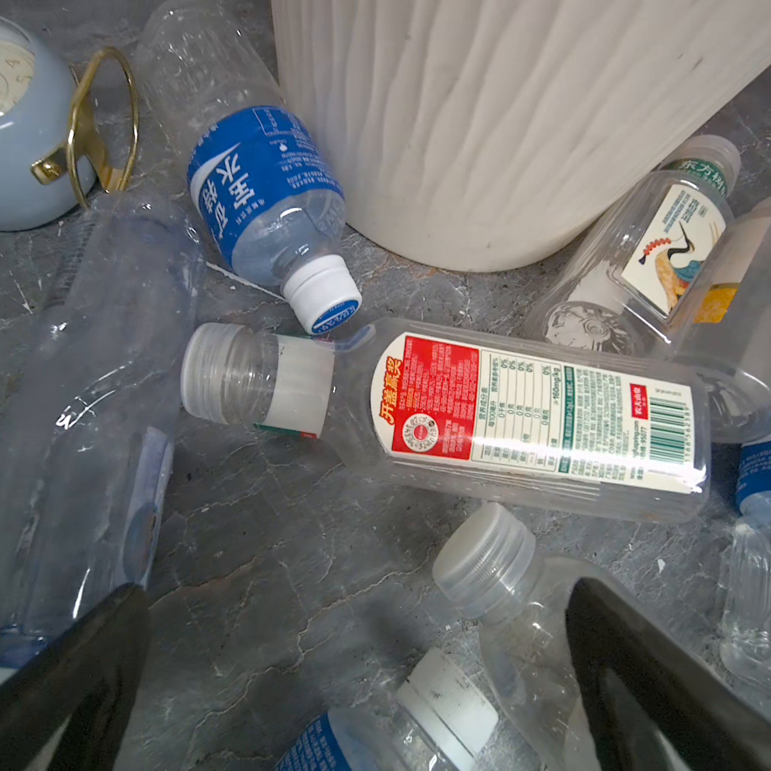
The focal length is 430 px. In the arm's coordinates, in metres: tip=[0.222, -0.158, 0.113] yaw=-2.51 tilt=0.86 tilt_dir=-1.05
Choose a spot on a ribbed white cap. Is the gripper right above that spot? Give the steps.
Ribbed white cap: pixel (439, 697)
Going straight down, the gripper lands at: (325, 585)
Gap right in the image: about 0.036 m
Gap up in the image: about -0.030 m
Image right, in the arm's axes = (cos(yaw), sin(yaw)) = (cos(-2.51), sin(-2.51)) = (-0.807, -0.590)
Image up, in the arm's axes = (-sin(yaw), cos(yaw)) = (0.590, -0.807)
Move = gap right * image right + gap up * image up = 0.036 * (-0.807, -0.590) + (-0.030) * (0.590, -0.807) = (-0.047, 0.003) m
Target = tip + move = (0.222, -0.158) + (-0.047, 0.003) = (0.175, -0.155) m
Distance to move = sqrt((-0.047)^2 + 0.003^2) = 0.047 m
Lined up (within 0.02 m)? 0.047 >= 0.02, so no
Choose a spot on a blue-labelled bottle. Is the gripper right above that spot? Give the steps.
Blue-labelled bottle: pixel (264, 188)
Going straight down, the gripper lands at: (325, 585)
Gap right in the image: about -0.033 m
Gap up in the image: about 0.143 m
Image right, in the arm's axes = (cos(yaw), sin(yaw)) = (cos(-2.51), sin(-2.51)) = (-0.807, -0.590)
Image up, in the arm's axes = (-sin(yaw), cos(yaw)) = (0.590, -0.807)
Move = gap right * image right + gap up * image up = -0.033 * (-0.807, -0.590) + 0.143 * (0.590, -0.807) = (0.111, -0.096) m
Target = tip + move = (0.222, -0.158) + (0.111, -0.096) = (0.333, -0.254) m
Distance to move = sqrt(0.111^2 + (-0.096)^2) = 0.147 m
Lined up (within 0.02 m)? 0.147 >= 0.02, so no
